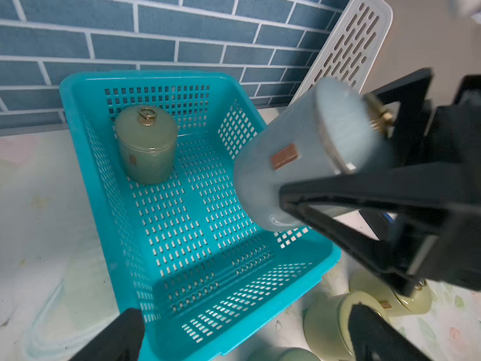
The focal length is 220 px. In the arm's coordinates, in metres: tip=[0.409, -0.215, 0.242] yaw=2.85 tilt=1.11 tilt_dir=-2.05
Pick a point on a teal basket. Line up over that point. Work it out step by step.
Teal basket: at (210, 274)
Spot straight below the gripper: (189, 331)
Error right in the picture: about 0.030 m
Error up in the picture: about 0.072 m
Picture right, in the arm's axes = (cos(yaw), sin(yaw)) = (cos(2.85), sin(2.85)) = (-0.958, 0.287)
Picture up, in the arm's axes = (-sin(yaw), cos(yaw)) = (-0.287, -0.958)
Move = error right * picture right + error up * picture up = 0.030 * (-0.958, 0.287) + 0.072 * (-0.287, -0.958) = (-0.049, -0.060) m
New position = tip + move = (0.409, -0.215) + (-0.049, -0.060) = (0.360, -0.275) m
Distance to move = sqrt((-0.049)^2 + (-0.060)^2) = 0.077 m
Lined up already (within 0.02 m)? 0.077 >= 0.02, so no
